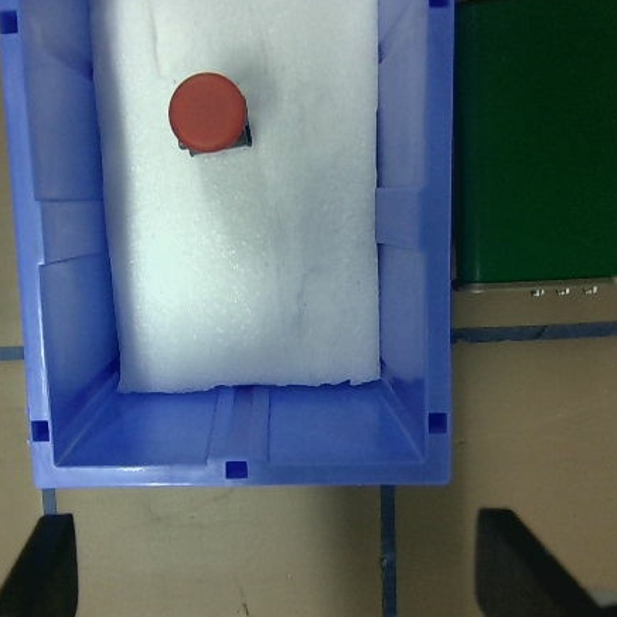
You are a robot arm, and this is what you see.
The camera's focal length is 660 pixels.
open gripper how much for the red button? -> approximately 1.5 in
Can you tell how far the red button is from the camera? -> approximately 12.7 in
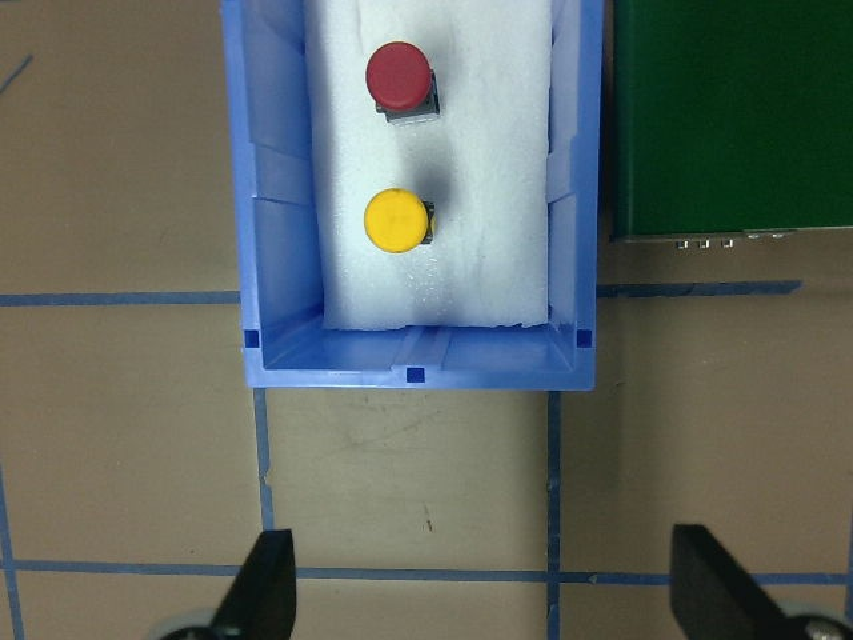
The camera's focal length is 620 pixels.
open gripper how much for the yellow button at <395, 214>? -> approximately 1.5 in
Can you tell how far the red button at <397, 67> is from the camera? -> approximately 14.0 in
